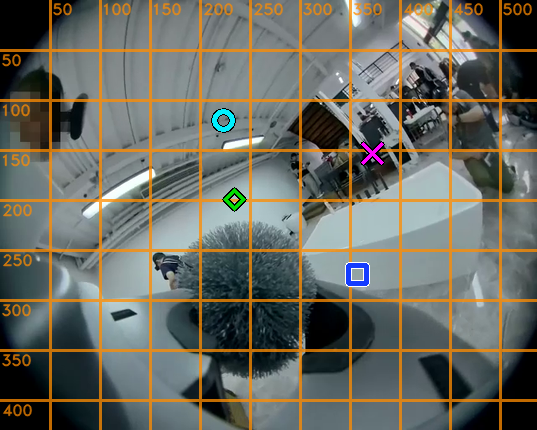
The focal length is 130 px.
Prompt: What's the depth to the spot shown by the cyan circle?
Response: about 1.87m

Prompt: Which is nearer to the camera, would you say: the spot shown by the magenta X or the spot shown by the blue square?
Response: the spot shown by the blue square

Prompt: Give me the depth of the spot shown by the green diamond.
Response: about 3.18m

